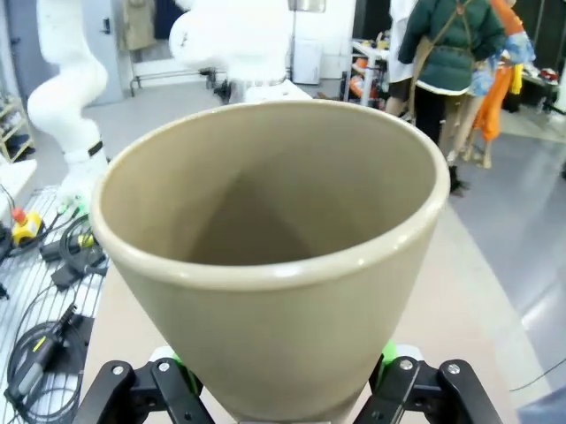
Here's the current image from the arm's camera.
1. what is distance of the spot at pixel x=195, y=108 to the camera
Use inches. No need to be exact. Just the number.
122
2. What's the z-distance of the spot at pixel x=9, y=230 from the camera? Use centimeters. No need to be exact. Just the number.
66
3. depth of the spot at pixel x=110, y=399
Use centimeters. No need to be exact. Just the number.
7
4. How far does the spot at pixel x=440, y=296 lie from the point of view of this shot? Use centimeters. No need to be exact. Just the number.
47
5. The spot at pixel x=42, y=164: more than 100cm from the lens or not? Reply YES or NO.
YES
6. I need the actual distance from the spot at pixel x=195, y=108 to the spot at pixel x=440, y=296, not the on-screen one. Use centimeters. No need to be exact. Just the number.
318
